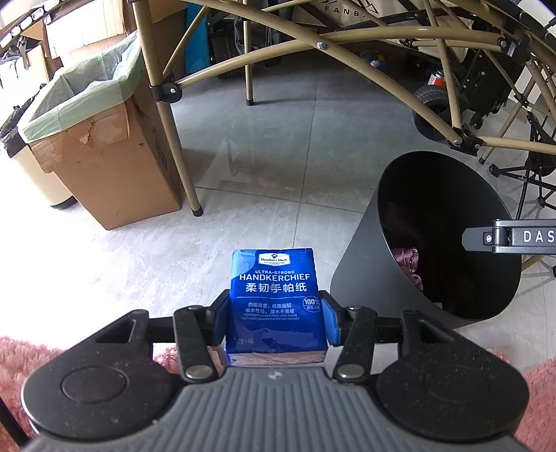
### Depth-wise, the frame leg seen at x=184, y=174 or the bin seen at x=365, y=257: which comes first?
the bin

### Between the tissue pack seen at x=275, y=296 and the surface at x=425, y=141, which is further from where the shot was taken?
the surface at x=425, y=141

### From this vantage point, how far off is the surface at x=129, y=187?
44.4cm

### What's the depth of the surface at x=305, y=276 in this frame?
14.7cm

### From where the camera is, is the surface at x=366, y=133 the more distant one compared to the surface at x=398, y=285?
yes

